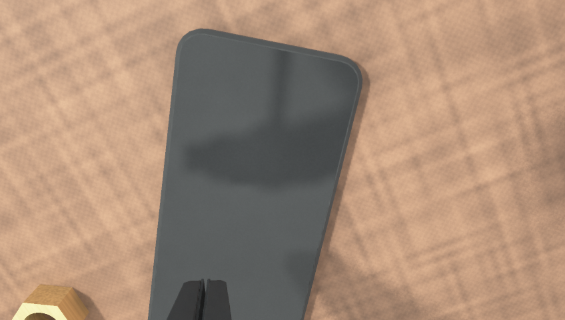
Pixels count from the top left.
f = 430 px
Q: So is the spot at pixel [108, 268] further from the camera than 100mm, would you say? Write 1 for yes and 0 for no.
A: 1
Q: Please determine how far apart the nut at [52, 305] and the phone at [250, 171] are. I need it in mm. Leave out the unit.
A: 106
Q: Where along the depth axis is the phone at [250, 171], counting from the camera in mm? Leave out the unit.
A: 169
Q: Find the distance between the nut at [52, 305] and the camera. I need it in mm. Leave out the unit.
A: 185
Q: Where along the depth axis is the spot at pixel [441, 67], counting from the camera in mm? Leave out the unit.
A: 163
Q: If you stretched a string from the spot at pixel [490, 201] straight to the spot at pixel [441, 67], how long would it be in mm? Leave out the unit.
A: 62
Q: does the camera sit more than 100mm from the spot at pixel [491, 267]
Write 1 for yes and 0 for no.
A: 1
Q: What's the 3D distance the spot at pixel [186, 197] to the spot at pixel [240, 113] in mm? Leave out the unit.
A: 42
